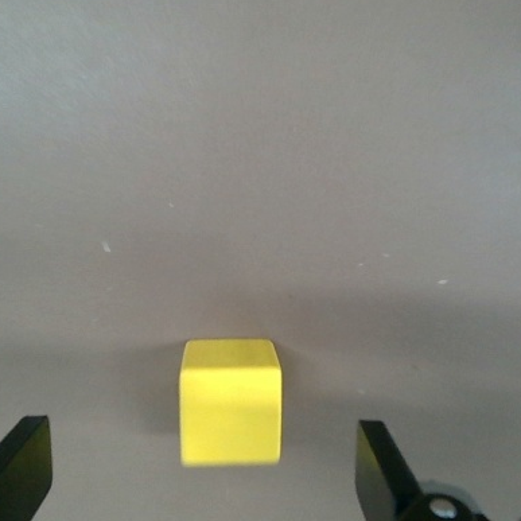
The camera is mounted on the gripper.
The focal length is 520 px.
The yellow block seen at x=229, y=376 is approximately 4.7 centimeters in width.
